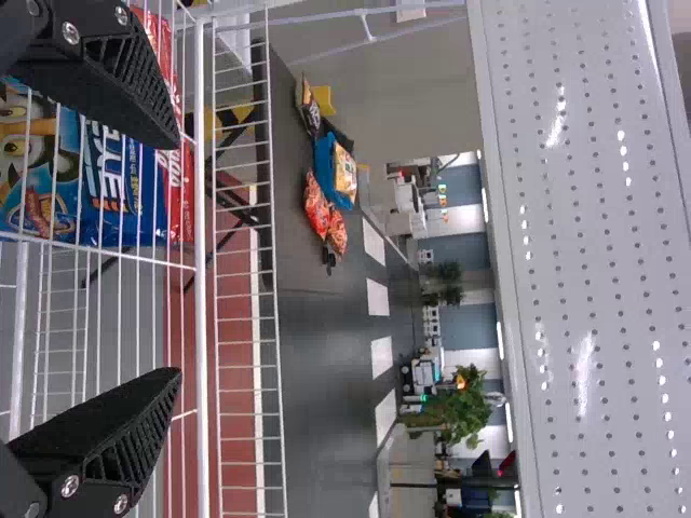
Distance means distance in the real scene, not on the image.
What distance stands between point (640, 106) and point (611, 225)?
0.123 metres

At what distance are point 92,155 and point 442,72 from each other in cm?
150.4

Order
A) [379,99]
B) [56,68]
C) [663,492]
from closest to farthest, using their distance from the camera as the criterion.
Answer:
[56,68], [663,492], [379,99]

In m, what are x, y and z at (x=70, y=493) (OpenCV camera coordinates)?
(-0.065, 0.055, 0.097)

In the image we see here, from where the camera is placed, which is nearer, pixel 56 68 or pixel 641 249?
pixel 56 68

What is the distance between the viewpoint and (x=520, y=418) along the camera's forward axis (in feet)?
1.289

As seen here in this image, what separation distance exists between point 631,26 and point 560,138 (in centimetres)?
13.5

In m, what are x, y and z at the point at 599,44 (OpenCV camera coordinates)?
(0.255, -0.217, 0.430)

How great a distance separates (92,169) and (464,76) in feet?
5.069

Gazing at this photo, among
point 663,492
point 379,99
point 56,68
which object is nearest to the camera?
point 56,68

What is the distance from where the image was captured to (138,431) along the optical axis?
0.124 meters

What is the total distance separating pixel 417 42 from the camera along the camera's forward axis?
1579 millimetres

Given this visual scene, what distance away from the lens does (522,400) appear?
396 millimetres

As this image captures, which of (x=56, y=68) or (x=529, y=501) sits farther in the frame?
(x=529, y=501)

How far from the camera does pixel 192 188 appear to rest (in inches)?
20.69

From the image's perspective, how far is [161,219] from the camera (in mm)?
493

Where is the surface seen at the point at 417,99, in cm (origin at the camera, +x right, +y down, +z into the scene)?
(28.1, -66.0, 178.1)

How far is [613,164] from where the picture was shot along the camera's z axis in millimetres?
412

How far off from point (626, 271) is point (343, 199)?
136.8cm

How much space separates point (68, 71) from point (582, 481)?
0.458 m

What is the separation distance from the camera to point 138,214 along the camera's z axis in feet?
1.537

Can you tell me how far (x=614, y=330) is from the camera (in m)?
0.389
